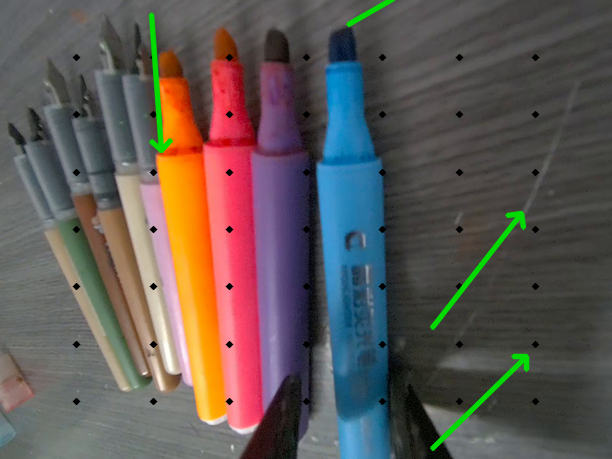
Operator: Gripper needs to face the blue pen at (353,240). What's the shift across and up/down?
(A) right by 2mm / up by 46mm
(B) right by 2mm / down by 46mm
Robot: A
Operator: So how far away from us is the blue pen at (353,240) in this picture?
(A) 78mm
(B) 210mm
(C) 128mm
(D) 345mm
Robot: A
